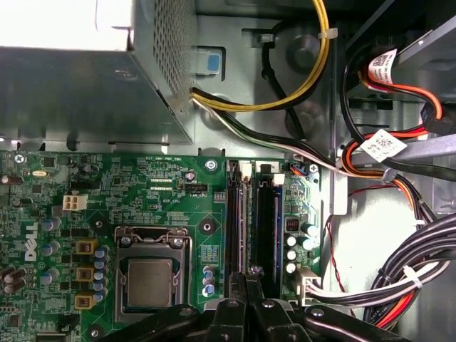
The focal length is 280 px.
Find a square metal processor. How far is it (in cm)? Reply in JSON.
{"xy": [149, 288], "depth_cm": 19.0}
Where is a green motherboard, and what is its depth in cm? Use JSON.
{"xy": [112, 239], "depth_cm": 19.5}
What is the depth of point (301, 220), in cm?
19.9
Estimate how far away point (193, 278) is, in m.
0.20
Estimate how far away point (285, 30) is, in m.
0.21
